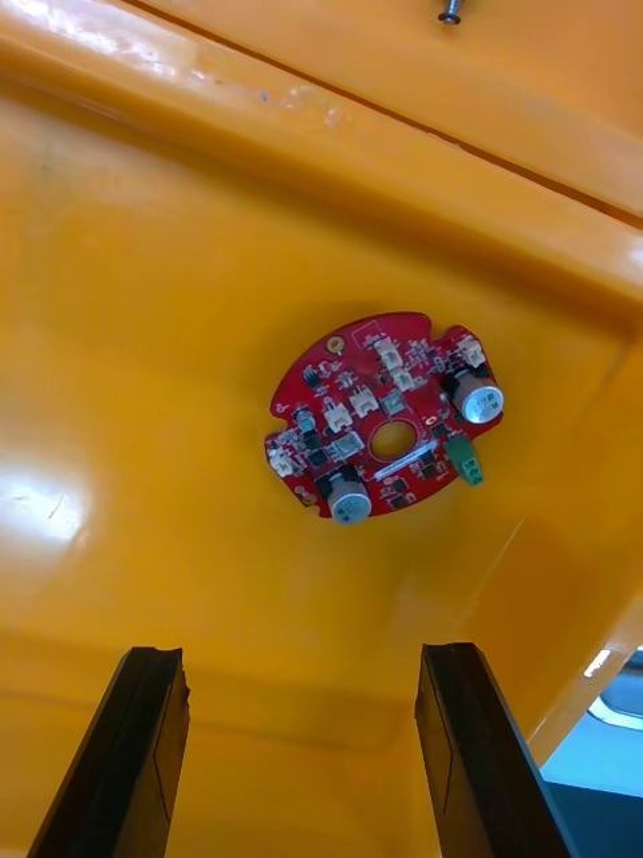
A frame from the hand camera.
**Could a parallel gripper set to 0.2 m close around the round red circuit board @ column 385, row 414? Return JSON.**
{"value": true}

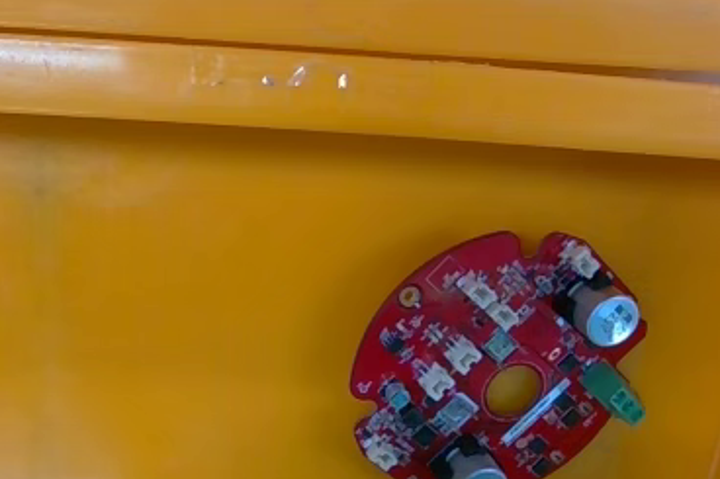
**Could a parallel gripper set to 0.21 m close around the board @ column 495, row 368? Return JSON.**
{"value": true}

